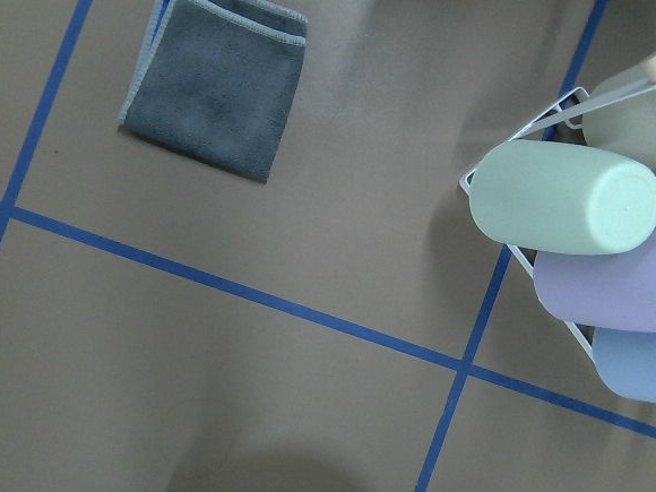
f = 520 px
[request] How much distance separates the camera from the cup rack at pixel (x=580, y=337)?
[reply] The estimated depth of the cup rack at pixel (x=580, y=337) from the camera is 46.6 cm.
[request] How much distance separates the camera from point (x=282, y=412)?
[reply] The estimated depth of point (x=282, y=412) from the camera is 44.1 cm.
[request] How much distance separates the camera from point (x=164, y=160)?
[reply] The estimated depth of point (x=164, y=160) from the camera is 42.3 cm.
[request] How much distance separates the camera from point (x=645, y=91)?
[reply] The estimated depth of point (x=645, y=91) from the camera is 31.5 cm.
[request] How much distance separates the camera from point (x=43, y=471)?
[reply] The estimated depth of point (x=43, y=471) from the camera is 41.9 cm.
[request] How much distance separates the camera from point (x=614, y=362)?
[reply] The estimated depth of point (x=614, y=362) from the camera is 38.7 cm.
